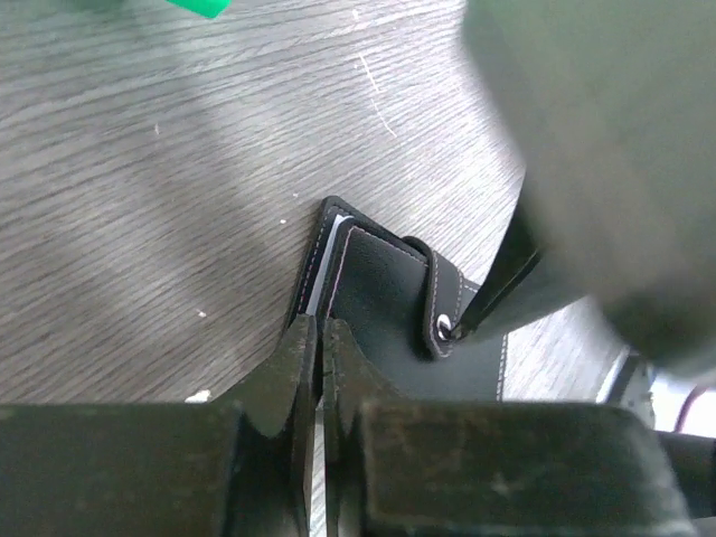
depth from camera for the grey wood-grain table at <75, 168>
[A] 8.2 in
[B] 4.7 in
B
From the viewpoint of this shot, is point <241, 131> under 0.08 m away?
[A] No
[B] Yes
A
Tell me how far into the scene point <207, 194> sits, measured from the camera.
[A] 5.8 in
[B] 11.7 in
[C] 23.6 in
A
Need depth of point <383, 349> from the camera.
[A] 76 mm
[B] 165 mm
B
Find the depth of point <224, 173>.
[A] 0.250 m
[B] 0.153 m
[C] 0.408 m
B
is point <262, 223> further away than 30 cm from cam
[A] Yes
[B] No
B
